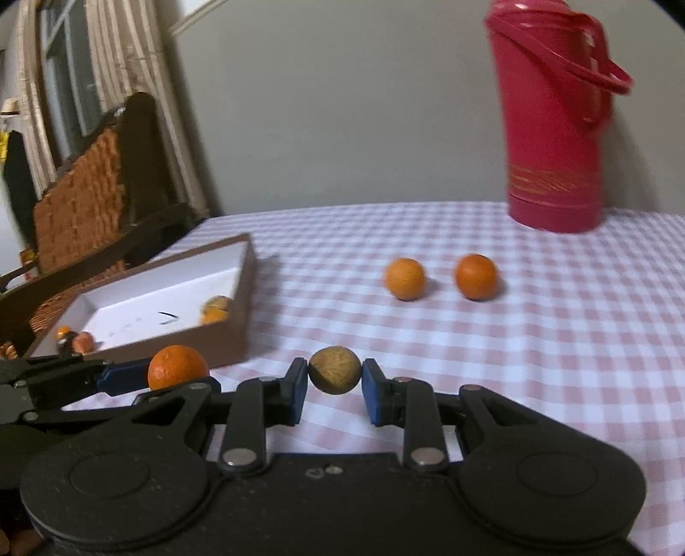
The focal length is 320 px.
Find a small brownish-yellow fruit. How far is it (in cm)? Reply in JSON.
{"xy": [334, 367], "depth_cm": 13.8}
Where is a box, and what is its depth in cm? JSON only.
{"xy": [146, 309], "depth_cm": 38.4}
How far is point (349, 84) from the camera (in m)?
0.491
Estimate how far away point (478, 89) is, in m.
0.400
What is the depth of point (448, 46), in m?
0.379
